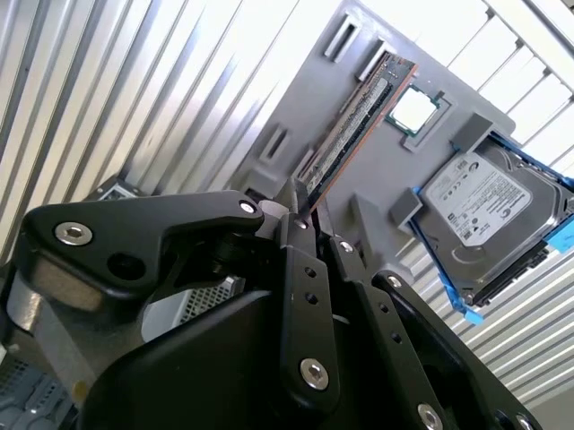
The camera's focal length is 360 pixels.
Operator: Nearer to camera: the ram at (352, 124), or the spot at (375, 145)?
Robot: the ram at (352, 124)
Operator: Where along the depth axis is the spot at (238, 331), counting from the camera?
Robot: 73 mm
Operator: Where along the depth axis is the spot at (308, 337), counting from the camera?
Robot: 70 mm
